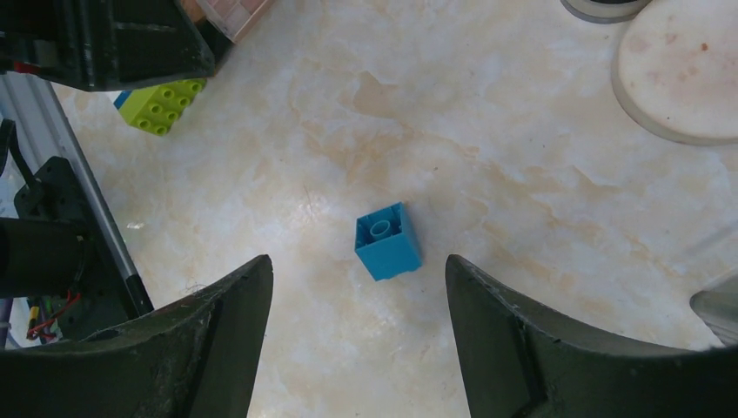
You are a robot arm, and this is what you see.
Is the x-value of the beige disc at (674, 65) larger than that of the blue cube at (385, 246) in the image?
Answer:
Yes.
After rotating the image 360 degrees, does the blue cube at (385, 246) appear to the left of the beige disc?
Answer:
Yes.
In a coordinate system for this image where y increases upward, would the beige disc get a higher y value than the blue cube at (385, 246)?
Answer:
Yes.
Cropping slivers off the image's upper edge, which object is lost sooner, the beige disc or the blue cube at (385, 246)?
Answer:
The beige disc.
